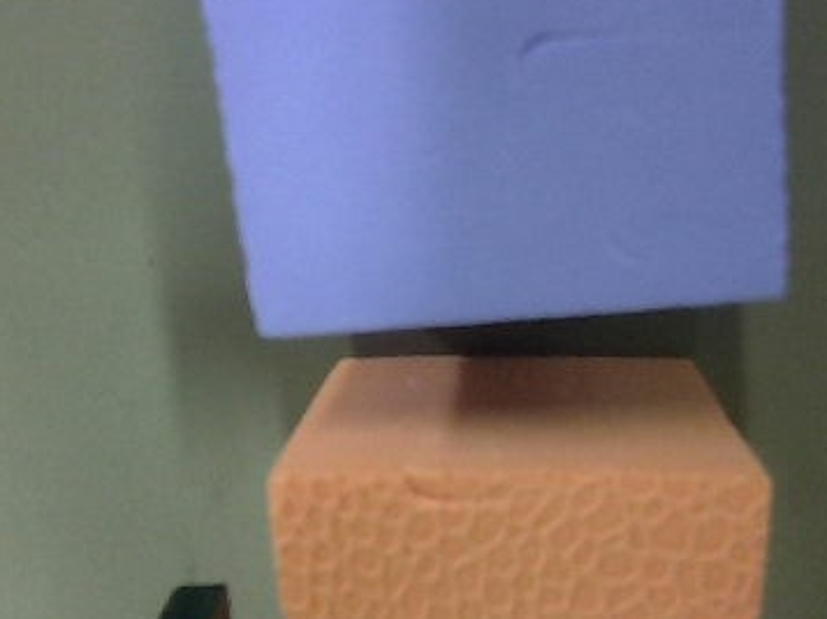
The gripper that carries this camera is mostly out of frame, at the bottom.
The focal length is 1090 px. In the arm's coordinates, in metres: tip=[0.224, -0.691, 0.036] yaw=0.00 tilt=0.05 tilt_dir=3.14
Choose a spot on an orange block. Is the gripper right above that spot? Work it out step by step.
Orange block: pixel (520, 541)
Going straight down, the gripper lands at: (533, 614)
Gap right in the image ≈ -0.002 m
Gap up in the image ≈ 0.020 m
Image right, in the arm's axes = (cos(yaw), sin(yaw)) = (cos(0.00), sin(0.00)) = (1.000, 0.000)
Image up, in the arm's axes = (-sin(yaw), cos(yaw)) = (0.000, 1.000)
Move = gap right × image right + gap up × image up = -0.002 × (1.000, 0.000) + 0.020 × (0.000, 1.000) = (-0.002, 0.020) m
New position = tip + move = (0.224, -0.691) + (-0.002, 0.020) = (0.222, -0.671) m
Distance to move = √((-0.002)² + 0.020²) = 0.02010 m
Lined up (within 0.02 m)? 0.02010 ≥ 0.02, so no
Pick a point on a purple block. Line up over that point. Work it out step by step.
Purple block: pixel (494, 12)
Going straight down, the gripper lands at: (533, 614)
Gap right in the image ≈ -0.004 m
Gap up in the image ≈ 0.082 m
Image right, in the arm's axes = (cos(yaw), sin(yaw)) = (cos(0.00), sin(0.00)) = (1.000, 0.000)
Image up, in the arm's axes = (-sin(yaw), cos(yaw)) = (0.000, 1.000)
Move = gap right × image right + gap up × image up = -0.004 × (1.000, 0.000) + 0.082 × (0.000, 1.000) = (-0.004, 0.082) m
New position = tip + move = (0.224, -0.691) + (-0.004, 0.082) = (0.220, -0.609) m
Distance to move = √((-0.004)² + 0.082²) = 0.082 m
Lined up already (within 0.02 m)? 0.082 ≥ 0.02, so no
